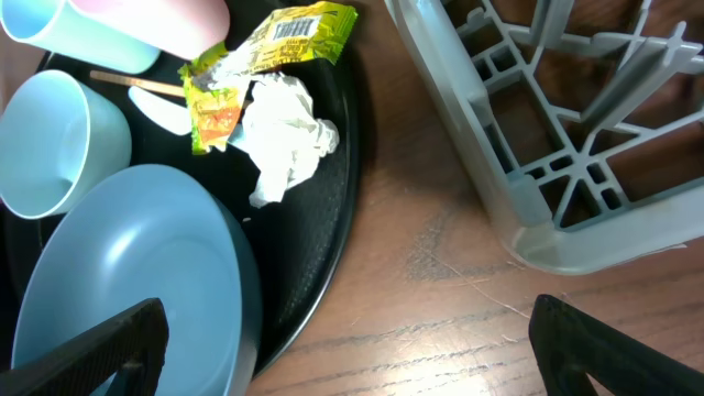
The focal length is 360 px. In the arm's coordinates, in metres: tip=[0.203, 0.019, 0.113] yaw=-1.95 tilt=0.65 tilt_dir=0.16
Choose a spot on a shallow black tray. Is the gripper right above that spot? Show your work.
Shallow black tray: pixel (297, 230)
Going straight down, the gripper lands at: (426, 279)
Offset right in the image ≈ -0.082 m
Offset up in the image ≈ 0.029 m
Image right, in the arm's axes = (cos(yaw), sin(yaw)) = (cos(-1.95), sin(-1.95)) = (-0.370, -0.929)
Image up, in the arm's axes = (-sin(yaw), cos(yaw)) = (0.929, -0.370)
Move = offset right × image right + offset up × image up = -0.082 × (-0.370, -0.929) + 0.029 × (0.929, -0.370) = (0.057, 0.065) m
Goal = tip + move = (0.203, 0.019) + (0.057, 0.065) = (0.260, 0.084) m
Distance to move = √(0.057² + 0.065²) = 0.086 m
Lined up (within 0.02 m)? 0.086 ≥ 0.02, so no
